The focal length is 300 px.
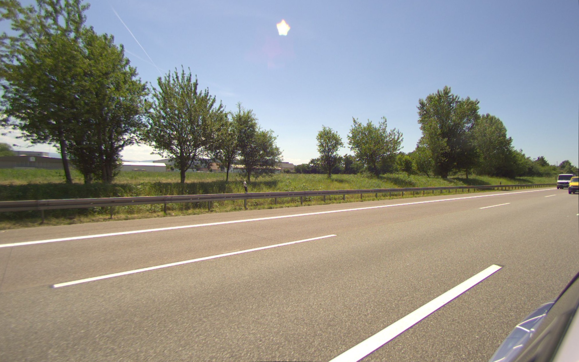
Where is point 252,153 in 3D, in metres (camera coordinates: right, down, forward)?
(-2.35, -1.66, 21.46)

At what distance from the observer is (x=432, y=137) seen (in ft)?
149

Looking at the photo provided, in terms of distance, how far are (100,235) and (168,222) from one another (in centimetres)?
251

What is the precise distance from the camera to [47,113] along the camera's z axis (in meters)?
12.8

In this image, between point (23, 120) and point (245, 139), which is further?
point (245, 139)

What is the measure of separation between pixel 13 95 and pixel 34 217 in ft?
19.0

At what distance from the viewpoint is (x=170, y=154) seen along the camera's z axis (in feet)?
64.1

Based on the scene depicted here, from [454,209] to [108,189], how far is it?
16406mm

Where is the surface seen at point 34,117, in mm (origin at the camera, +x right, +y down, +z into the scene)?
(-11300, -2600, 13472)

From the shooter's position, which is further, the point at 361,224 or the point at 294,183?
the point at 294,183

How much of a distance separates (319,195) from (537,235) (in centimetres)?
1408

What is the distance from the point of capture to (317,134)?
95.5ft

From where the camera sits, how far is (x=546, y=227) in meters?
9.03

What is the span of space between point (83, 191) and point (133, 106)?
5064 millimetres

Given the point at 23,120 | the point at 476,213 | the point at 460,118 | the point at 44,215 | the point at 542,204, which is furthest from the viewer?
the point at 460,118

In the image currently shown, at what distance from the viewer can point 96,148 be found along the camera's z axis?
1640cm

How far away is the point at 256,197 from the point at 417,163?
3528cm

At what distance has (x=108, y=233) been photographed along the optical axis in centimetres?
844

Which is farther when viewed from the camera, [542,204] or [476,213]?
[542,204]

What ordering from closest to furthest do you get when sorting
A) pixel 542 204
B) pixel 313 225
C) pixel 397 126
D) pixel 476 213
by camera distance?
1. pixel 313 225
2. pixel 476 213
3. pixel 542 204
4. pixel 397 126

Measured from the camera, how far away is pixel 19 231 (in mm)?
8258

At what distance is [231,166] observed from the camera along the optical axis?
2292 cm

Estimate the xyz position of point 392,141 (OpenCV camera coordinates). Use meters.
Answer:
(11.77, -3.86, 32.87)
